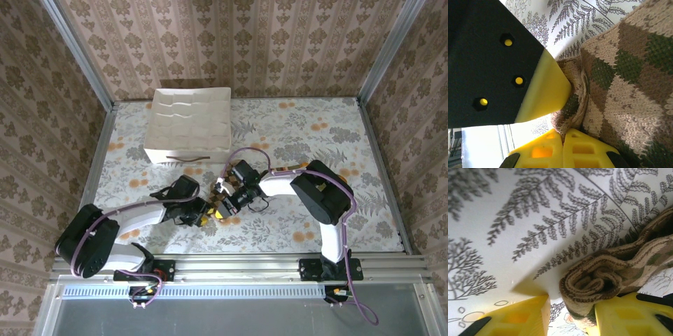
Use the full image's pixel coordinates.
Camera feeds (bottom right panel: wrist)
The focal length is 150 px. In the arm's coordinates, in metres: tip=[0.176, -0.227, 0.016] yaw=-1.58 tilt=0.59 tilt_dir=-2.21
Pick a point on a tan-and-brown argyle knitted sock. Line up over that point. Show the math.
Tan-and-brown argyle knitted sock: pixel (593, 283)
Spot straight below the gripper: (567, 290)
Gap right in the picture ≈ 0.009 m
Gap up in the picture ≈ 0.022 m
Picture right, in the arm's axes = (cos(yaw), sin(yaw)) = (cos(-1.58), sin(-1.58)) = (-0.009, -1.000)
Picture up, in the arm's axes = (-sin(yaw), cos(yaw)) = (1.000, -0.009)
Move = gap right × picture right + gap up × picture up = 0.009 × (-0.009, -1.000) + 0.022 × (1.000, -0.009) = (0.022, -0.009) m
Target = tip + move = (0.176, -0.227) + (0.022, -0.009) = (0.198, -0.236) m
Length of the move = √(0.022² + (-0.009)²) = 0.024 m
Lined up to begin with (within 0.02 m)? 0.024 ≥ 0.02, so no
